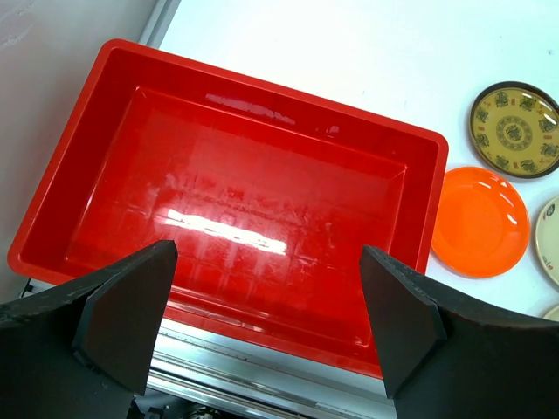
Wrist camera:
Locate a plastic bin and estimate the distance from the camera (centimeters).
<263, 193>, 45.2 cm
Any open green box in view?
No.
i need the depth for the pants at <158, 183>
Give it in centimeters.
This photo doesn't show any pants.
